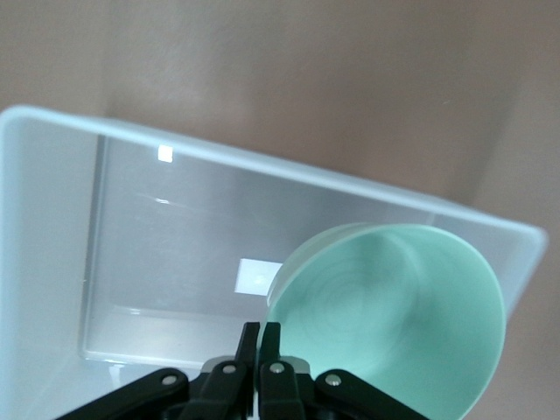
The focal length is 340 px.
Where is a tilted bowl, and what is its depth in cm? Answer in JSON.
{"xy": [393, 315], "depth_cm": 19.9}
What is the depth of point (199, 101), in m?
0.26
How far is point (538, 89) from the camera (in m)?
0.29
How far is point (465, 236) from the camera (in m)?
0.33
